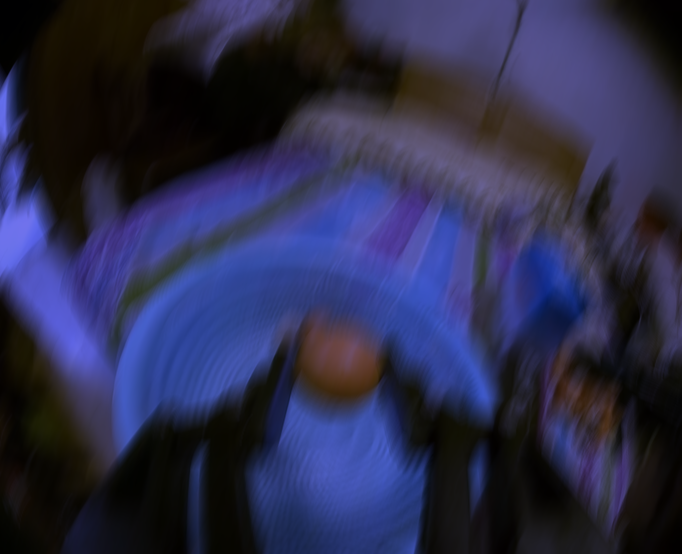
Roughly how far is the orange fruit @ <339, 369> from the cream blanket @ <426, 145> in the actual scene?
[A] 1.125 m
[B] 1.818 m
[A] 1.125 m
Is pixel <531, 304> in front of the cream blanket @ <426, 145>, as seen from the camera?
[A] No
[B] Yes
[B] Yes
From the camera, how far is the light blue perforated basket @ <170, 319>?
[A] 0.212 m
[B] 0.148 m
[A] 0.212 m
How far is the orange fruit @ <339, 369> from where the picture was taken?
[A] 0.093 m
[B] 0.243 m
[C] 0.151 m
[A] 0.093 m
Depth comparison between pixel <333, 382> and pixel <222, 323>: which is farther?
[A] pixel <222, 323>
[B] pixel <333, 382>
[A] pixel <222, 323>
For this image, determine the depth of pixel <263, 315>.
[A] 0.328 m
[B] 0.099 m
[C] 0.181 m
[A] 0.328 m
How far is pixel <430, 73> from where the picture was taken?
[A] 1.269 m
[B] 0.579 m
[A] 1.269 m
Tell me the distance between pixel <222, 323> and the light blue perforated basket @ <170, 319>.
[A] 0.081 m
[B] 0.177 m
[A] 0.081 m
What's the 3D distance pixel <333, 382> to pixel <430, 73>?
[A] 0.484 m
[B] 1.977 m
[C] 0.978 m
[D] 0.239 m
[B] 1.977 m
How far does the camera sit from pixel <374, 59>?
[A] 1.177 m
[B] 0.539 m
[A] 1.177 m
